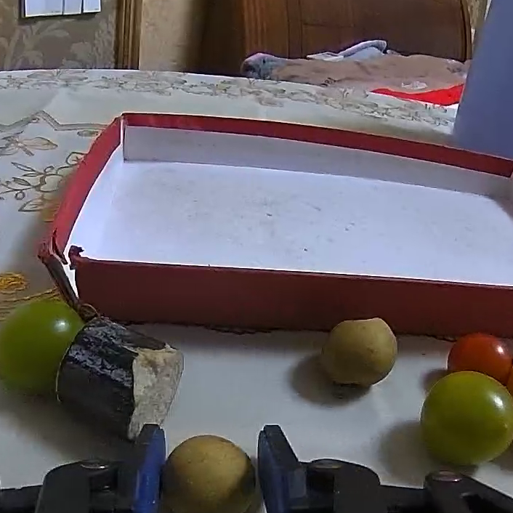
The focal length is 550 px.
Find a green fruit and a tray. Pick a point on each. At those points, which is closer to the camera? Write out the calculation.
Green fruit: at (40, 331), depth ≈ 17.3 cm
Tray: at (181, 219), depth ≈ 30.4 cm
Comparison: 17.3 < 30.4
Closer: green fruit
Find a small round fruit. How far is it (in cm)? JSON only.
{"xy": [468, 410], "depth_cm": 16.3}
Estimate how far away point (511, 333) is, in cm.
23.5
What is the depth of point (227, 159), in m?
0.37
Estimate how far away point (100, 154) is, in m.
0.31
